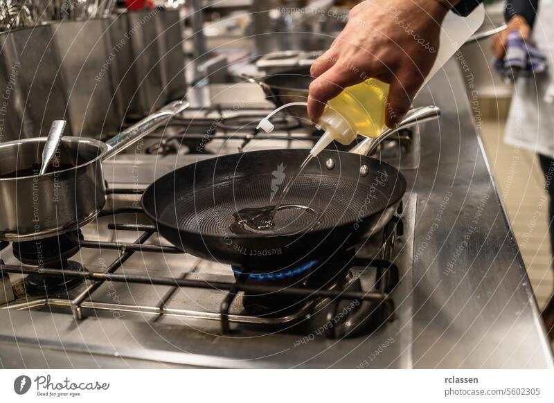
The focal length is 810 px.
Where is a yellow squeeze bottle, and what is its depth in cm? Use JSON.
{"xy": [374, 91], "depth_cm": 84.3}
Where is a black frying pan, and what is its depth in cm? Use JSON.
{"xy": [260, 185], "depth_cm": 92.2}
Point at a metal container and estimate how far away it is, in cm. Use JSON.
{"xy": [88, 76], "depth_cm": 120.6}
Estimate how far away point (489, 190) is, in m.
0.98
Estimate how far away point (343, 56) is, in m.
0.81
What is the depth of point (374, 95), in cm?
84.4
